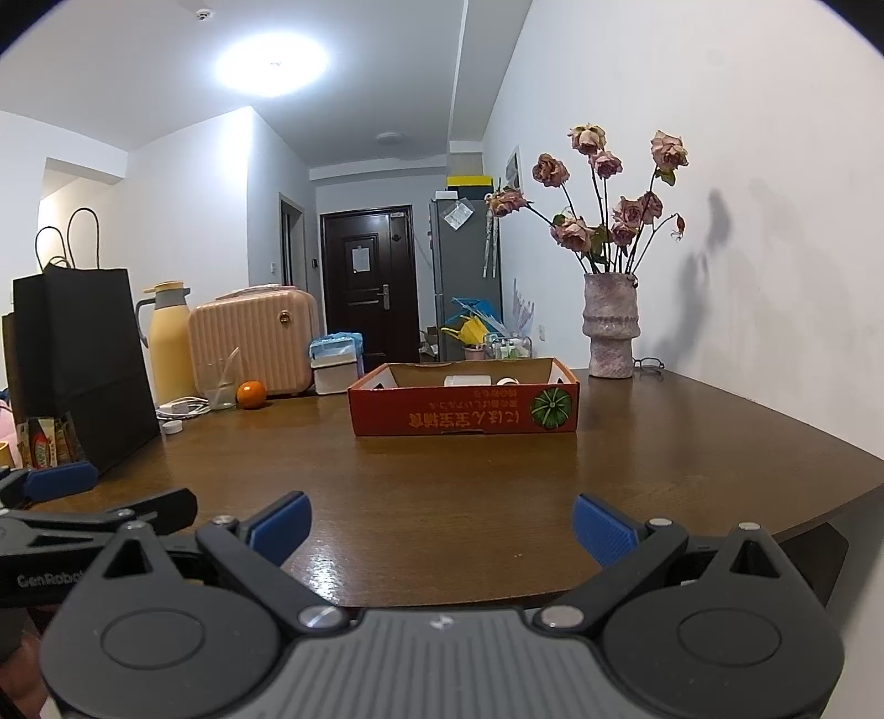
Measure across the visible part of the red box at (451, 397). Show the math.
Real size ≈ 32.6 cm
Opposite edges: (349, 400), (578, 394)
Apparent size = sqrt((578 - 349)^2 + (400 - 394)^2) = 229 px
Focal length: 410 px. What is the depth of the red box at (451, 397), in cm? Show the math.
Depth = focal length * real size / apparent size = 410 * 32.6 / 229 = 58.4 cm
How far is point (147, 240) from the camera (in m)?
2.637
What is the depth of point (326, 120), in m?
3.112
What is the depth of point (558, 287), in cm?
191.9
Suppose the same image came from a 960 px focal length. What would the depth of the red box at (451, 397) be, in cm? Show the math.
Depth = focal length * real size / apparent size = 960 * 32.6 / 229 = 136.7 cm
